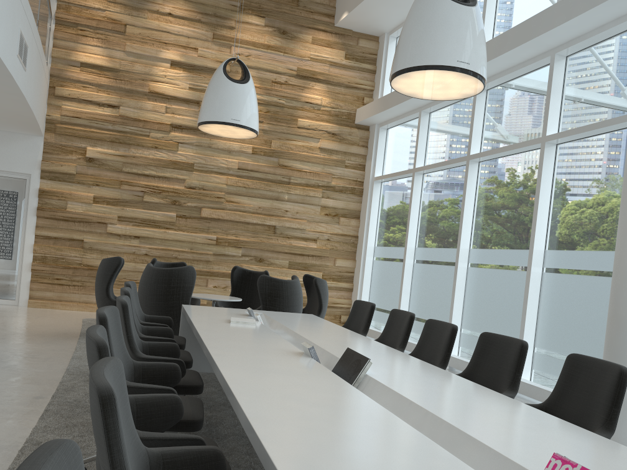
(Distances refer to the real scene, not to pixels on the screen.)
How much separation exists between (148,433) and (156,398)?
0.55 meters

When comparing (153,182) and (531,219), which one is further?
(153,182)

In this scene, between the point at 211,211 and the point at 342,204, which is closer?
the point at 211,211

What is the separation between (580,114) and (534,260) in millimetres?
1801

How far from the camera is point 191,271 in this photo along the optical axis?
6579 mm

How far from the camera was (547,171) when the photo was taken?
6.91 metres

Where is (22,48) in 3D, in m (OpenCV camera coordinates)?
(-3.53, -2.26, 6.86)

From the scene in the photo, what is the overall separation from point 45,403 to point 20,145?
7.09 m

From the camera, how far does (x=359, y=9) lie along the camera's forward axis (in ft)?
34.9

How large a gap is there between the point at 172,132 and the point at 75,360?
5.79m

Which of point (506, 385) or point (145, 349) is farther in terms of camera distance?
point (145, 349)

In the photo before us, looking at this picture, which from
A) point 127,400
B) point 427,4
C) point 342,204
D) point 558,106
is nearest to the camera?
point 127,400

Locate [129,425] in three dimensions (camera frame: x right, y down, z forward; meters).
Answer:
(-0.60, 0.62, 1.77)

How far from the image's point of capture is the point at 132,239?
10.4m

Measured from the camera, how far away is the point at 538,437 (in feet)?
7.12

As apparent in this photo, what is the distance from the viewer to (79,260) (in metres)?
10.2

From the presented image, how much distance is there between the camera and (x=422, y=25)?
16.1ft

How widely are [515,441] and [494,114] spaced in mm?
6935

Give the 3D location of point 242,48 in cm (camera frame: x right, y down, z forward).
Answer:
(-139, -363, 1101)

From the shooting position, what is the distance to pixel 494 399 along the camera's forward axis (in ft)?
9.20

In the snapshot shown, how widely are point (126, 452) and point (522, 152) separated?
7.15 m

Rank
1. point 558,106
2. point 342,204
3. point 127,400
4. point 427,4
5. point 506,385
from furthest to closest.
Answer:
1. point 342,204
2. point 558,106
3. point 427,4
4. point 506,385
5. point 127,400

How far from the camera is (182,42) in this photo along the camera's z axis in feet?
35.3
